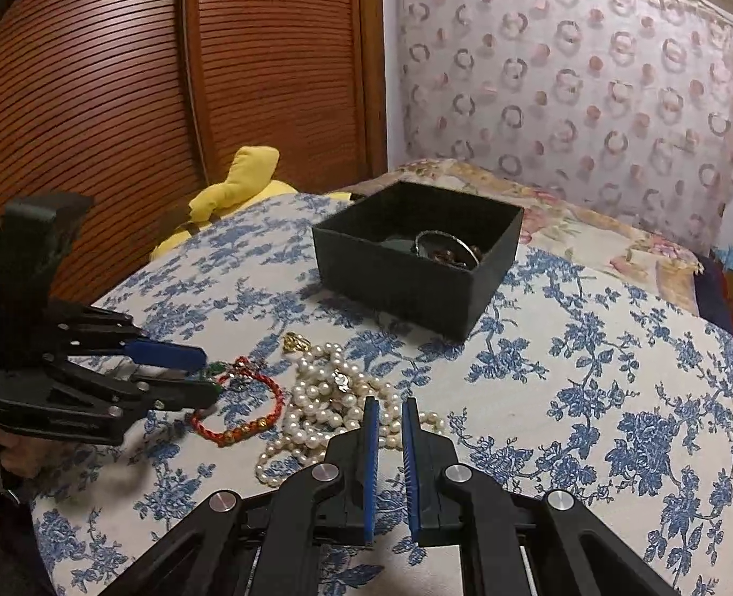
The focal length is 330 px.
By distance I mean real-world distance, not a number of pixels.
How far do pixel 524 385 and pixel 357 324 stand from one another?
0.123 meters

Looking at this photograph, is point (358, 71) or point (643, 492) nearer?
point (643, 492)

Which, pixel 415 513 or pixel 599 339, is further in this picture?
pixel 599 339

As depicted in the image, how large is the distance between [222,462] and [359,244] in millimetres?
162

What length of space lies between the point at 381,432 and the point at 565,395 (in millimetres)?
115

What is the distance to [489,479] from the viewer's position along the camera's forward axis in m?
0.070

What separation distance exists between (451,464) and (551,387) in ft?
0.428

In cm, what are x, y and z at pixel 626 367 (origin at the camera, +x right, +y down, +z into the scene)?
(18.4, 4.5, 17.7)

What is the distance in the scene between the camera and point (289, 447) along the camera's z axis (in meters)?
0.162

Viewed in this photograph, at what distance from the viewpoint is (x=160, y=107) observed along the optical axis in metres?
0.655

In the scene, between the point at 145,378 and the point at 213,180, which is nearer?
the point at 145,378

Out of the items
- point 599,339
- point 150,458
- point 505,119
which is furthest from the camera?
point 505,119

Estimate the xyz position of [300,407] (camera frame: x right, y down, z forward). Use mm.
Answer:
(-38, 61, 177)

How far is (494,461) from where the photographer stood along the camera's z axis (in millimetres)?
145

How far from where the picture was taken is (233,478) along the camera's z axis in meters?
0.148

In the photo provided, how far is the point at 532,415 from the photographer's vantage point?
0.533ft

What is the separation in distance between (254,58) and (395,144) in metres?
1.608

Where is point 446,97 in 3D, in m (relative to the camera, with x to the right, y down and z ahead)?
(0.495, -1.331, 1.832)

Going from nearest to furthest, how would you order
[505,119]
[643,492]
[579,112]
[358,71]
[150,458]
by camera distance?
[643,492] < [150,458] < [358,71] < [579,112] < [505,119]

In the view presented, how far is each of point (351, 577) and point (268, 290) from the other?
0.765ft

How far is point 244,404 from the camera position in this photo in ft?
0.617

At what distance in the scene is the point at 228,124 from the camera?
2.668ft

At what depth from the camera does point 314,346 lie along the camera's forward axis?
8.77 inches
